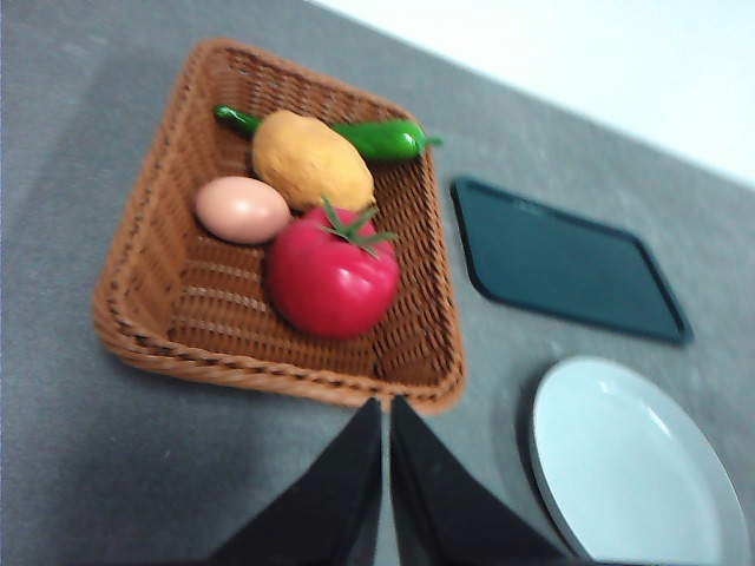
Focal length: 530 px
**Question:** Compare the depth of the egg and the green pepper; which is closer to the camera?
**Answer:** egg

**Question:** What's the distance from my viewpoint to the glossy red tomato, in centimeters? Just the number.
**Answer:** 29.5

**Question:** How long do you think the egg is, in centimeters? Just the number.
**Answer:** 6.1

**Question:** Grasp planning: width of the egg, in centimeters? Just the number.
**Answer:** 4.3

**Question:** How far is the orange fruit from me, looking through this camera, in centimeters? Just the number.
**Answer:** 36.7

